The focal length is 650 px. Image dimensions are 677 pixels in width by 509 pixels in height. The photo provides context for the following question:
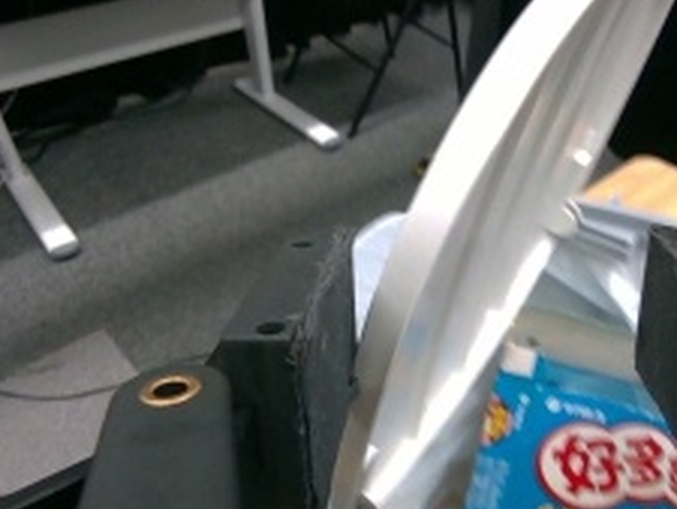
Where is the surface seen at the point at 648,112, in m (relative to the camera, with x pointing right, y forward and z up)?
(0.648, 1.296, 0.300)

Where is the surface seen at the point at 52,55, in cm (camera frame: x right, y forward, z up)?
(-71.7, 184.6, 50.5)

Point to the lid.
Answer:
(525, 161)

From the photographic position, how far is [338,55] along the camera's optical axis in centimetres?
250.6

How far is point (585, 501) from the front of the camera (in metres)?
0.27

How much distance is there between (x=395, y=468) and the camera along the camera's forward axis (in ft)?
0.57

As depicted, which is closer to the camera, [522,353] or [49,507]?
[49,507]

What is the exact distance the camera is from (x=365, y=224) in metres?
1.71

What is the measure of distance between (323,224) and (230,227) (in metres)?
0.23

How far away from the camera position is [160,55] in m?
2.23

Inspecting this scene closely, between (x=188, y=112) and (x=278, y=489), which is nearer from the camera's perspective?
(x=278, y=489)

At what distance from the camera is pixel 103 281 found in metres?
1.57

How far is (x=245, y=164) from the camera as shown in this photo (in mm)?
1941

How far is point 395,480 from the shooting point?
174 mm

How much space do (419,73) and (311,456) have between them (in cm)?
240.4

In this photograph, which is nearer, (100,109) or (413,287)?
(413,287)

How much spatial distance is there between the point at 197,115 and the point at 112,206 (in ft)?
1.63

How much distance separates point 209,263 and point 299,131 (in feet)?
2.12
